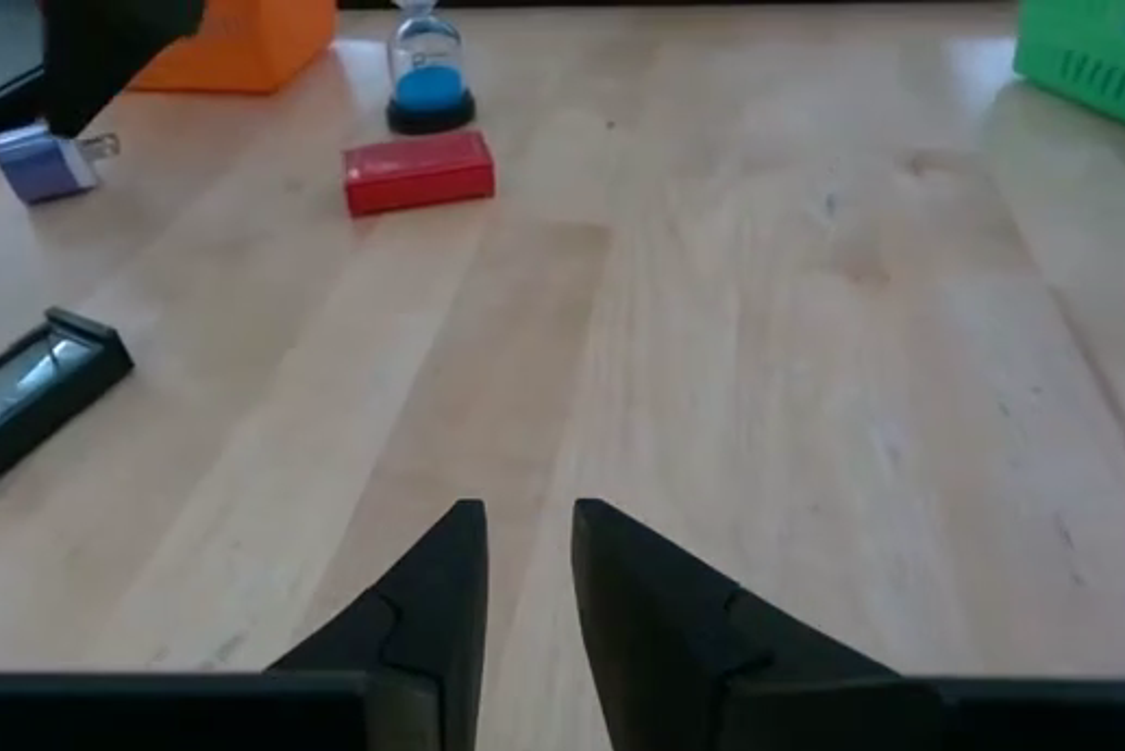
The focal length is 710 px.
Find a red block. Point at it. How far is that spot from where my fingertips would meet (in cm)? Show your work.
Where the fingertips would meet: pixel (523, 521), depth ≈ 11.0 cm
Red block: pixel (412, 173), depth ≈ 28.5 cm
Ahead = object depth − fingertip depth = 28.5 − 11.0 = 17.5 cm
Right of the fingertips ≈ -2.9 cm
Down from the fingertips ≈ -11.0 cm
Distance = √(ahead² + right² + down²) = √(17.5² + (-2.9)² + (-11.0)²) = 20.9 cm
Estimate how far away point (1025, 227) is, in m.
0.246
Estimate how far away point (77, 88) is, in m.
0.285
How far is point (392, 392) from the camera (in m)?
0.213
